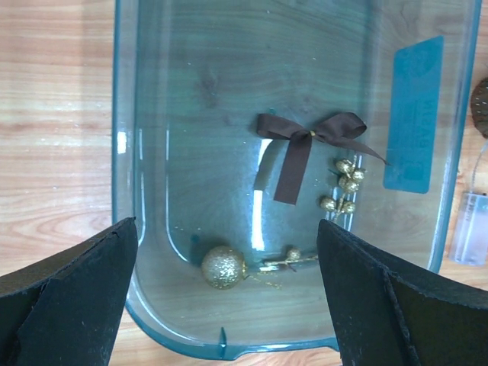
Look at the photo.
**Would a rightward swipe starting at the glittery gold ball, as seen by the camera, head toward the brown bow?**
yes

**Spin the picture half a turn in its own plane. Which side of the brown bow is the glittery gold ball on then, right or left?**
right

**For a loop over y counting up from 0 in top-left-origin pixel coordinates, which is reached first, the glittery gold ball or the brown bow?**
the brown bow

